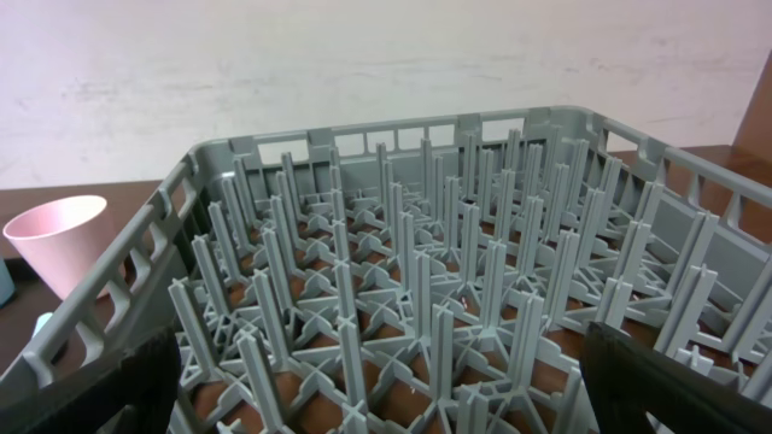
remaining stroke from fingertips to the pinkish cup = 0.216 m
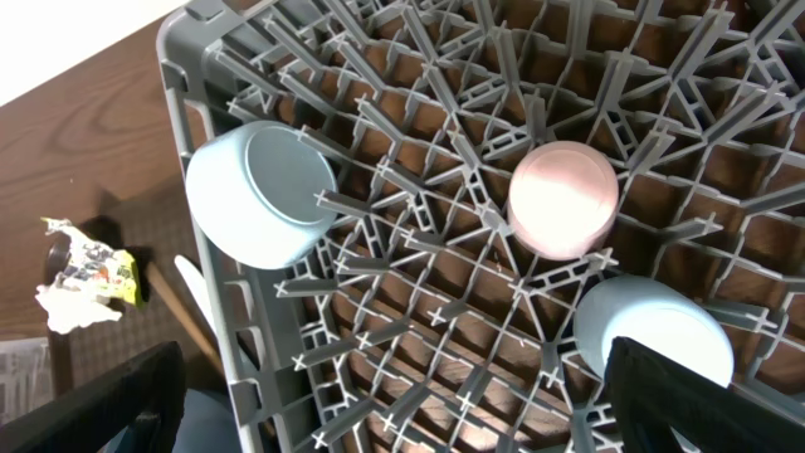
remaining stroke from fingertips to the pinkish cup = 0.140 m
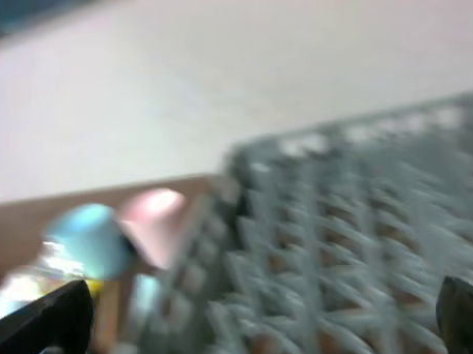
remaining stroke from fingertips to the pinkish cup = 0.271 m
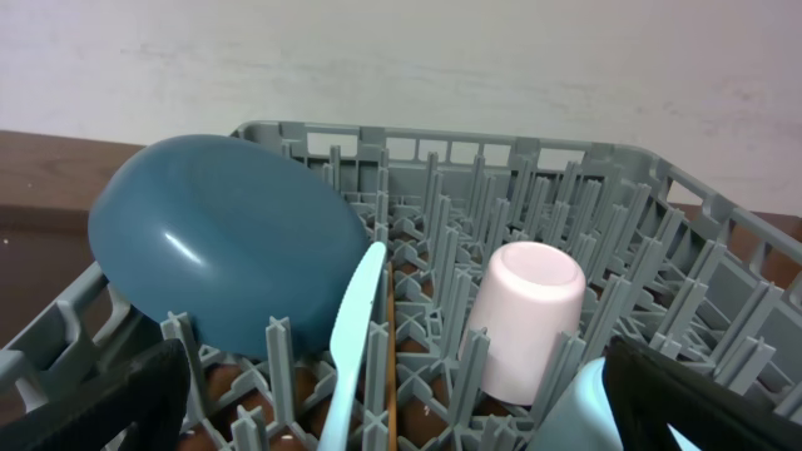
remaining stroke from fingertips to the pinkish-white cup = 0.119 m
